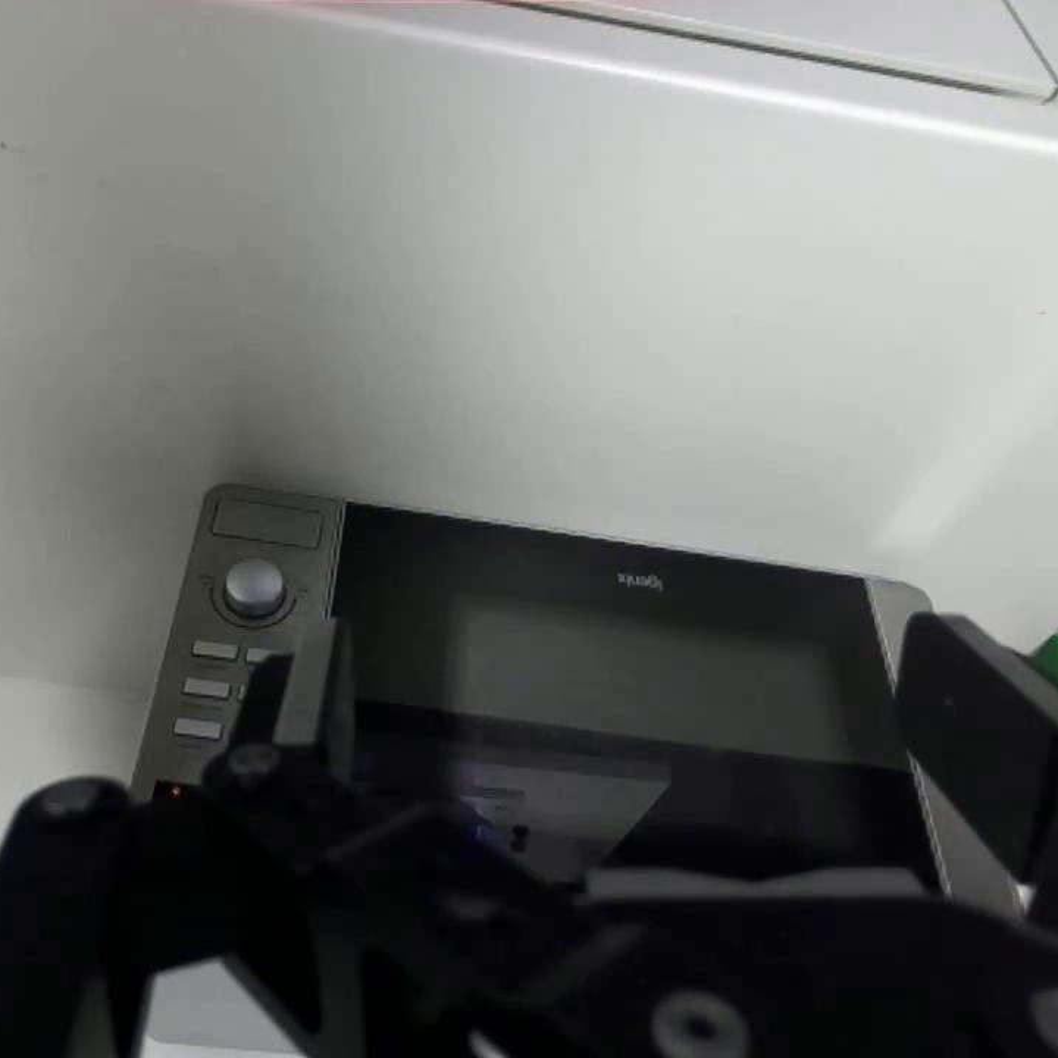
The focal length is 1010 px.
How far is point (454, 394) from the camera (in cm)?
52.5
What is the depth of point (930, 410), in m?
0.52
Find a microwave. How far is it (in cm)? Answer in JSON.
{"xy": [629, 692], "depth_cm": 53.6}
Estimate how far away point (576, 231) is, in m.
0.44
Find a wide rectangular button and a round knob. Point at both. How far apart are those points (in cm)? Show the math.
Wide rectangular button: pixel (250, 519), depth ~ 56.3 cm
Round knob: pixel (256, 585), depth ~ 52.2 cm
Difference across the image ~ 3.6 cm
Depth difference = 56.3 - 52.2 = 4.1 cm
Distance = sqrt(difference across the image**2 + depth difference**2) = sqrt(3.6**2 + 4.1**2) = 5.5 cm
